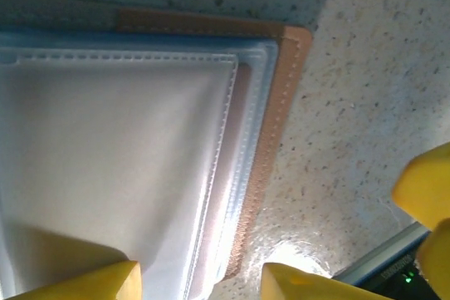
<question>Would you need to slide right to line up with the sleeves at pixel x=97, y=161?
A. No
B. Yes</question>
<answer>A</answer>
